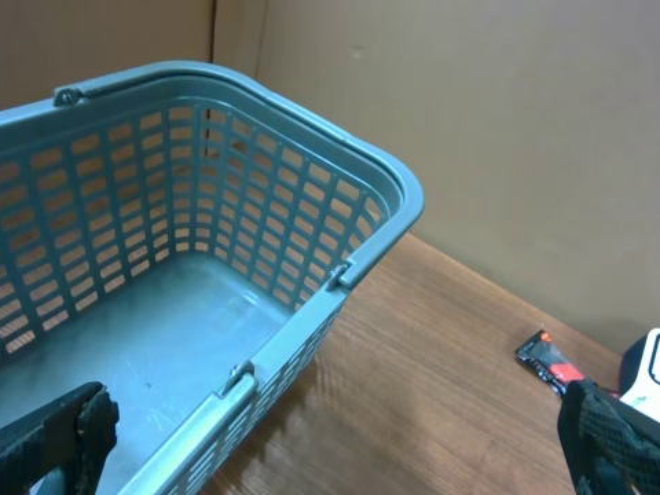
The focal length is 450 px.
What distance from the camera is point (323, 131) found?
43.4 cm

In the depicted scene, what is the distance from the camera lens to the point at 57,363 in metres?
0.46

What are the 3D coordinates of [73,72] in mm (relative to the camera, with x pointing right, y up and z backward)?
(-316, 216, -550)

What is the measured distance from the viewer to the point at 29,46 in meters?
0.49

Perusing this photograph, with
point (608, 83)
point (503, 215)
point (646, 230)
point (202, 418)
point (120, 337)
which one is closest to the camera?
point (202, 418)

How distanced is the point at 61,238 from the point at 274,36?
1.710 ft

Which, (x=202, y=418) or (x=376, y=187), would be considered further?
(x=376, y=187)

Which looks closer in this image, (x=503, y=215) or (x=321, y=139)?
(x=321, y=139)

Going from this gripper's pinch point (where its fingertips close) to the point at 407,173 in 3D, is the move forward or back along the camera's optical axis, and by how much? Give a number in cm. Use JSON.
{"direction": "forward", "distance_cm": 30.7}

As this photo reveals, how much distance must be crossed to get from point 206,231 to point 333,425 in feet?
0.94

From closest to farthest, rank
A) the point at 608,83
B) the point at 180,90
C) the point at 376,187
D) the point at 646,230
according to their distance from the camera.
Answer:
the point at 376,187, the point at 180,90, the point at 608,83, the point at 646,230

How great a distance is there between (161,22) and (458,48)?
0.42 metres

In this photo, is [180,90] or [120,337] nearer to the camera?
[180,90]

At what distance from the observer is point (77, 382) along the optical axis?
1.485 feet

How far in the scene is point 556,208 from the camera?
0.66 meters

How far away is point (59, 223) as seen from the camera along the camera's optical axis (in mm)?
420

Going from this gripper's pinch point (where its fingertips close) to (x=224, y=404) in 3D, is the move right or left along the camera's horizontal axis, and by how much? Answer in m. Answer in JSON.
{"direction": "left", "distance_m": 0.051}

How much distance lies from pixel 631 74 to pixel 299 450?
59.4 centimetres

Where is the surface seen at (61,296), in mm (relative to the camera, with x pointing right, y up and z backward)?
(-279, -51, -465)

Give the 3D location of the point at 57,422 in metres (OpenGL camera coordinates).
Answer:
(-0.048, -0.031, -0.078)

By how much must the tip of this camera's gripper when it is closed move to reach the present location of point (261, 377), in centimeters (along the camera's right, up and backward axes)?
(-3.7, -3.5, -14.2)

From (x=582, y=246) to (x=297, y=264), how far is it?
448 millimetres

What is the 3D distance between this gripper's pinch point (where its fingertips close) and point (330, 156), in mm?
366

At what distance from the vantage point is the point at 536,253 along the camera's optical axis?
71.6 cm

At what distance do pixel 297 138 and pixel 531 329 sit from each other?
0.50 metres

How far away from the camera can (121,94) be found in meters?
0.41

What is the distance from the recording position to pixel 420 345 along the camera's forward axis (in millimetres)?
626
